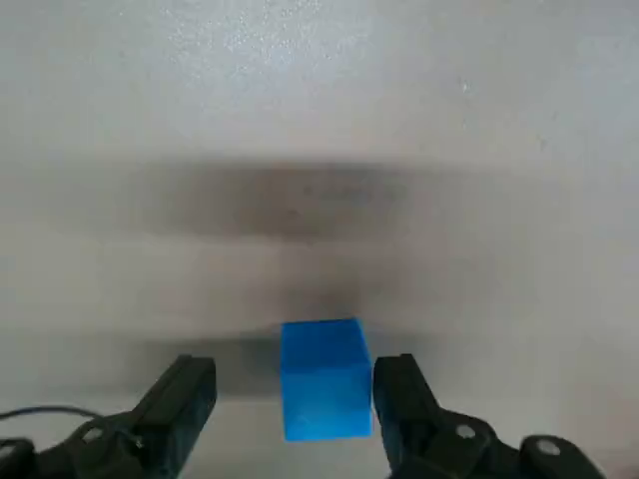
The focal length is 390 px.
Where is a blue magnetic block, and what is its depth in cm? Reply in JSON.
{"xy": [324, 379], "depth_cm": 14.2}
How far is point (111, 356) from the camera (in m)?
0.17
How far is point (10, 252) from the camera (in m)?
0.15
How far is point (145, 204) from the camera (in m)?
0.15
